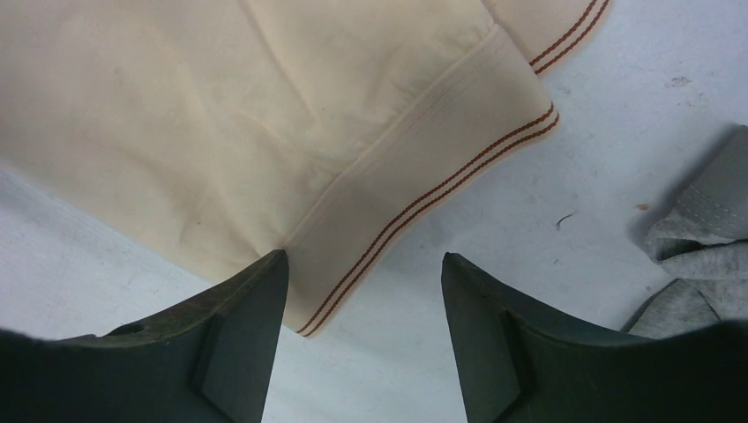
**Suppose someone pokes the grey garment @ (x=697, y=244) so it slides left in the picture; does it go away from the centre or toward the centre of the frame?
A. toward the centre B. away from the centre**
A. toward the centre

**Is there more horizontal room between the grey garment @ (x=697, y=244) and the left edge of the photo than between it and the right edge?
A. no B. yes**
B. yes

